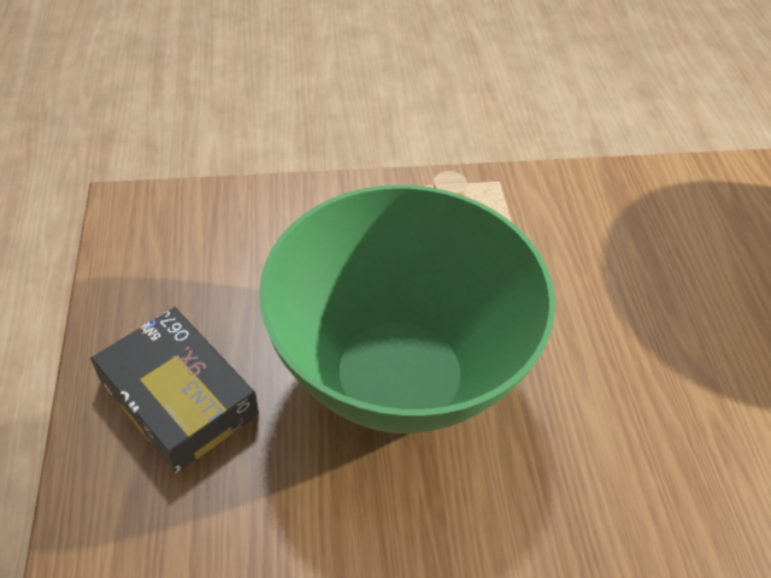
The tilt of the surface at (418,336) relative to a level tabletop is 0°.
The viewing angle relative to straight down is 39°.
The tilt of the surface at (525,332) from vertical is 22°.
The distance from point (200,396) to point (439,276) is 13.5 centimetres.
